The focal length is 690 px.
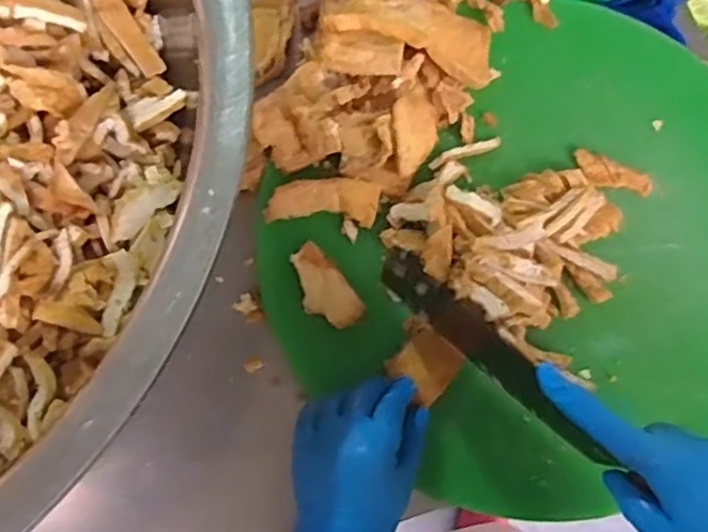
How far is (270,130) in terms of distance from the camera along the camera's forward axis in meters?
0.54

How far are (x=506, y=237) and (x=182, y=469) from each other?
0.952 ft

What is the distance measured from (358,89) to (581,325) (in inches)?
9.56

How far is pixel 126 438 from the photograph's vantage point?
489mm

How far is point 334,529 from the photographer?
0.41 meters

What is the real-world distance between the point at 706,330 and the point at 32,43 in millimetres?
533

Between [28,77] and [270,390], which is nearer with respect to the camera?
[28,77]

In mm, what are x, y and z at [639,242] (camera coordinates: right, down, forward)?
(219, -18, 544)

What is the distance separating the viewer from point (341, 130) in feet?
1.71

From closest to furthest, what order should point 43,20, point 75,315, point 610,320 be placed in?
point 75,315, point 43,20, point 610,320

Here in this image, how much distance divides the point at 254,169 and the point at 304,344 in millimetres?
147

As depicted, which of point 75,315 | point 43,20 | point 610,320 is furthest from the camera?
point 610,320

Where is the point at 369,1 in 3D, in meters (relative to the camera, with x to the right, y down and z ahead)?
(0.011, -0.200, 0.532)

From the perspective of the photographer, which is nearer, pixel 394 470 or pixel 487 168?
pixel 394 470

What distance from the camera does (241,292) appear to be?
53.4 cm

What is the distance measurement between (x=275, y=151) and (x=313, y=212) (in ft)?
0.19

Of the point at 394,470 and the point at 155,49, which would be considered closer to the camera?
the point at 394,470

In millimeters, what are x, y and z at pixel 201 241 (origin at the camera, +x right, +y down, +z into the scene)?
(-80, -13, 357)

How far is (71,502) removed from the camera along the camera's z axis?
0.47 m

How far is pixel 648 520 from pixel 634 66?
36.3 cm

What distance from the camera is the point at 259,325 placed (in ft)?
1.72

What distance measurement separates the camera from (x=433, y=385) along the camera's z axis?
0.49 metres

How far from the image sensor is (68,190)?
439 mm
